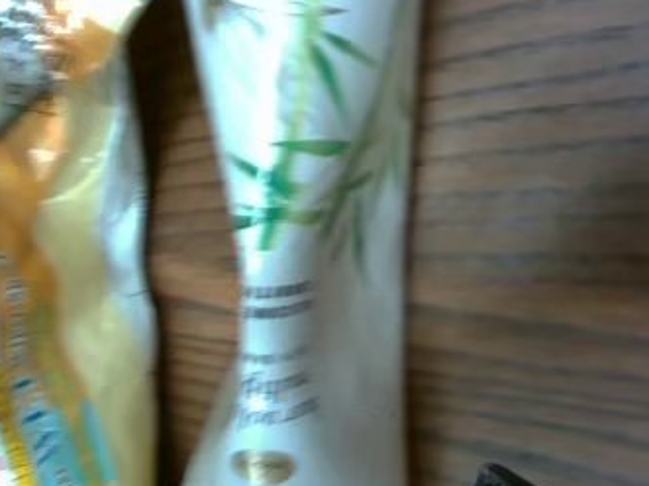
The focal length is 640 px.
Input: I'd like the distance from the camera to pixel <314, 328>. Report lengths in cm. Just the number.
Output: 12.1
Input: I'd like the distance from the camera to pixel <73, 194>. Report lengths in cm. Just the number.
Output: 15.3
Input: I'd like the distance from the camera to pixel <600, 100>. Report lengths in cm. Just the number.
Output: 14.1
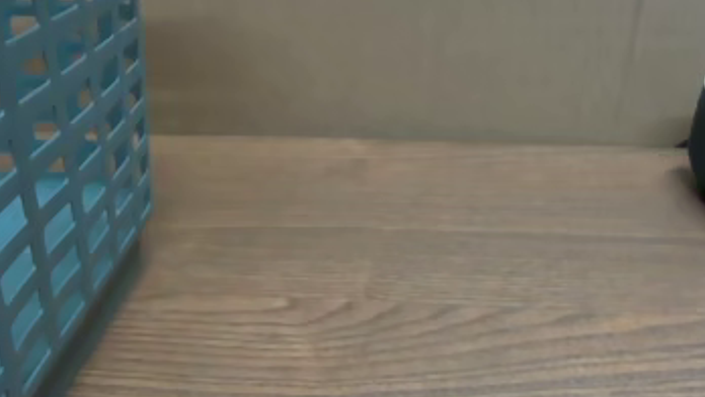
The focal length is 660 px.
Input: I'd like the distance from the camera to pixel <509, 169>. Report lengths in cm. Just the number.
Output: 56.6
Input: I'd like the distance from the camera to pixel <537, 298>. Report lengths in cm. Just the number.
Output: 40.3
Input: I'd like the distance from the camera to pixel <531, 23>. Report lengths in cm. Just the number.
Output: 56.8
